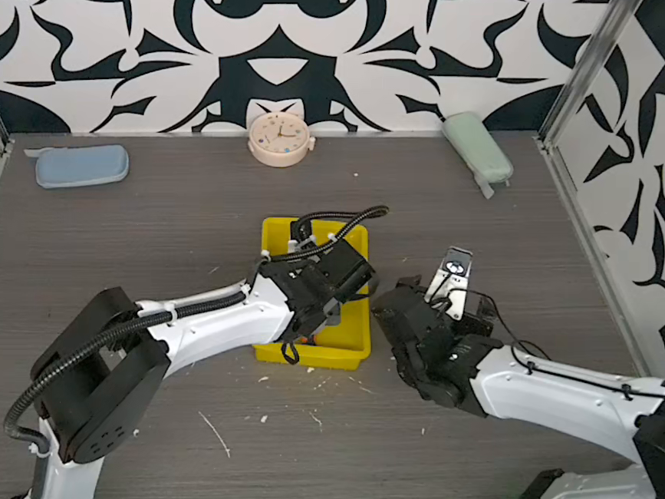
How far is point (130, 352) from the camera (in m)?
0.478
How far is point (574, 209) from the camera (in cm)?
117.7
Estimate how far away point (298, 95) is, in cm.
121.3
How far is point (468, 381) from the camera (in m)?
0.617
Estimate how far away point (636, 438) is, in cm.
45.0
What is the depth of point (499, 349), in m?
0.629
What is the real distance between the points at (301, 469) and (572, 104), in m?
0.894
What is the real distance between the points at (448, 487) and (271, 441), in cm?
25.2
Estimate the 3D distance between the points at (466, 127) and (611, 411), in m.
0.810
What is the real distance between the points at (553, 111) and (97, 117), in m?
0.969
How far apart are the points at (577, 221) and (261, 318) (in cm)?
84.8
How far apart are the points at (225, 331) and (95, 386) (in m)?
0.135
